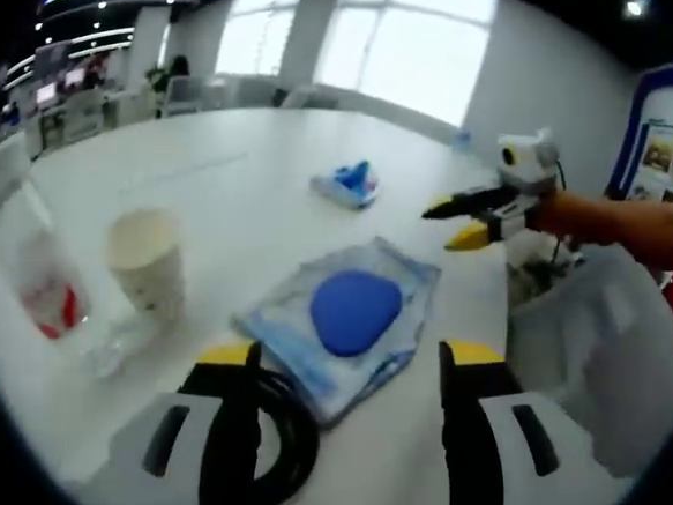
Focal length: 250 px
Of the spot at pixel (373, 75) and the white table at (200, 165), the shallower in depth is the white table at (200, 165).
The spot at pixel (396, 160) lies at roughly 0.76 m from the camera.
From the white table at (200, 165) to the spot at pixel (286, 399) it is 0.44 m.
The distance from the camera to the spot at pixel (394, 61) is 1.90 m.
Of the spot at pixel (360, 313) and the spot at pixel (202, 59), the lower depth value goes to the spot at pixel (360, 313).
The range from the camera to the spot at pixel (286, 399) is 0.14 m.
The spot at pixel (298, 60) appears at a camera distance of 2.35 m.
